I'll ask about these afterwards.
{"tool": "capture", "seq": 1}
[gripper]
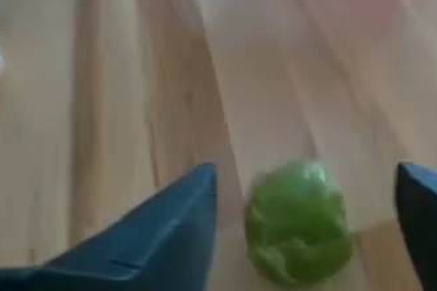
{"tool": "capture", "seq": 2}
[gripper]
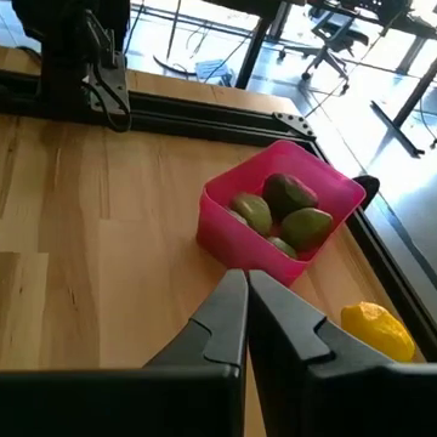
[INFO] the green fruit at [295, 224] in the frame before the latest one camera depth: 16.3 centimetres
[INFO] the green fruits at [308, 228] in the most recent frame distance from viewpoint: 41.7 centimetres
